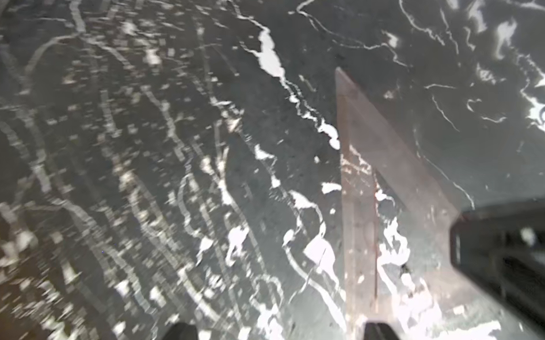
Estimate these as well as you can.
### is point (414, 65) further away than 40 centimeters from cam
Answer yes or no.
no

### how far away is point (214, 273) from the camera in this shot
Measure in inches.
9.0 inches

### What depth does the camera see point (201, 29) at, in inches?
8.7 inches

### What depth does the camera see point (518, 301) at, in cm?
11.2 centimeters

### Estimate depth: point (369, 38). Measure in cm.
21.6 centimeters

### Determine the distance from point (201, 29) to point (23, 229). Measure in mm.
150 millimeters

